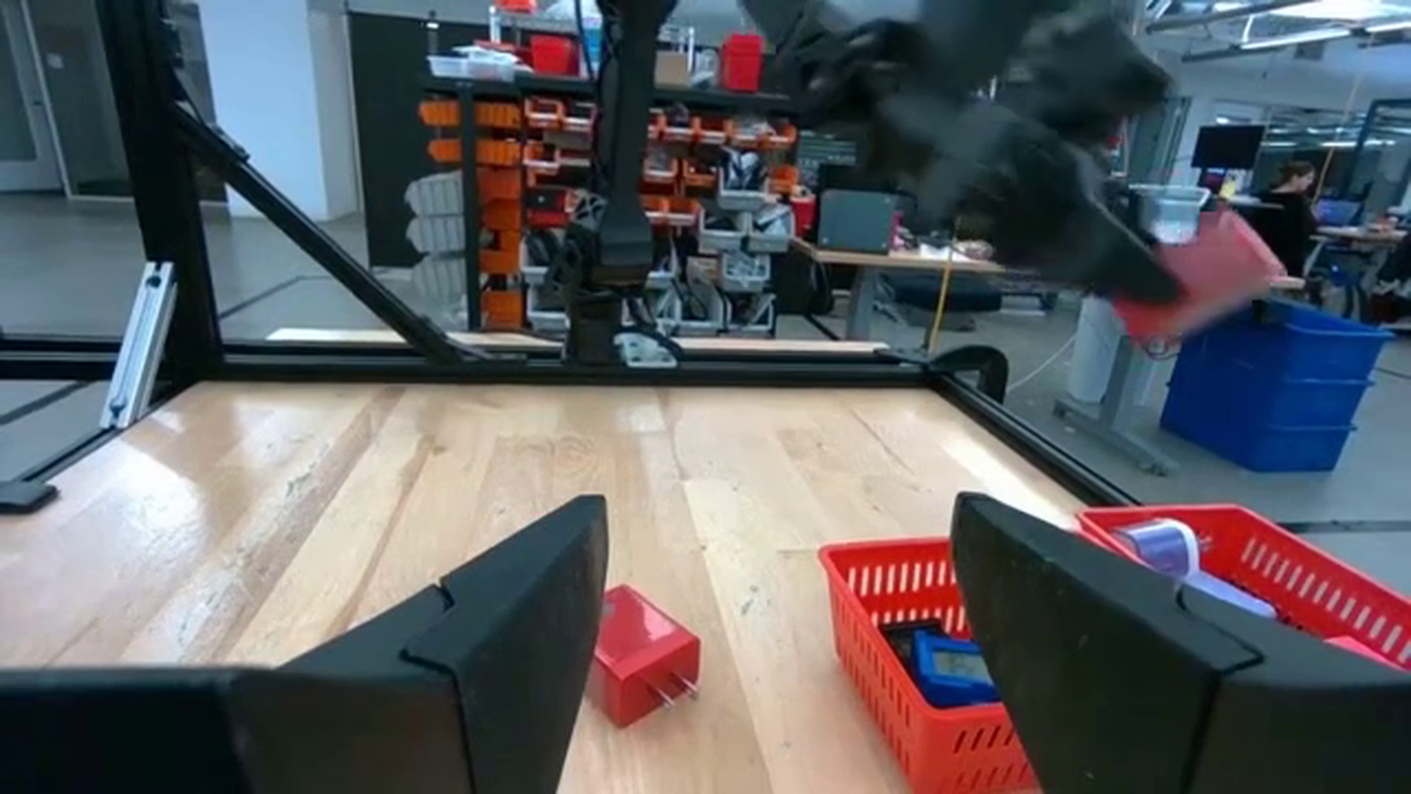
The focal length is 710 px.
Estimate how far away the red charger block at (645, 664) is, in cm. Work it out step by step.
Physical size ≈ 5.1 cm
Edge pixels: (634, 723), (656, 608)
Size in pixels = √((656 − 634)² + (723 − 608)²) = 117 px
Distance from the camera = focal length × physical size / size in pixels = 710 × 5.1 / 117 = 30.9 cm
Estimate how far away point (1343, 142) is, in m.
4.321
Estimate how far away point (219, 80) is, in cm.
429.8
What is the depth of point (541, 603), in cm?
7.6
